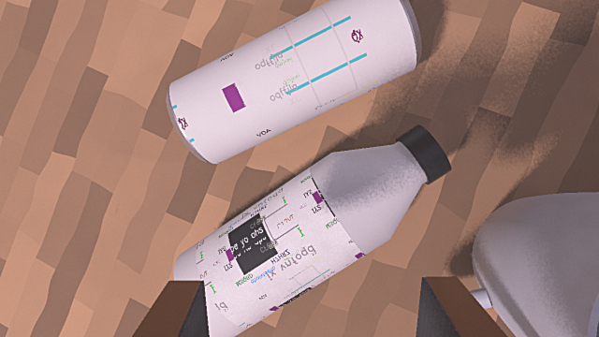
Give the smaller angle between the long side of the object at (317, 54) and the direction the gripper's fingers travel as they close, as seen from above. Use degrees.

24

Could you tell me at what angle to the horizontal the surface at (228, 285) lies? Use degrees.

2

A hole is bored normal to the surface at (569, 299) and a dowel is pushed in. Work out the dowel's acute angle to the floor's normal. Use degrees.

90

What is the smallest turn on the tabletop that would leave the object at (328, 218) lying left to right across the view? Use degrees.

34

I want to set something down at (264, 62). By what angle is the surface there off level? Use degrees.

9

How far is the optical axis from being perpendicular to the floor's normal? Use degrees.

81

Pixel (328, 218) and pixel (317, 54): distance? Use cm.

8.0

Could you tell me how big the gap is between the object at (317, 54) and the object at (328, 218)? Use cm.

2.3

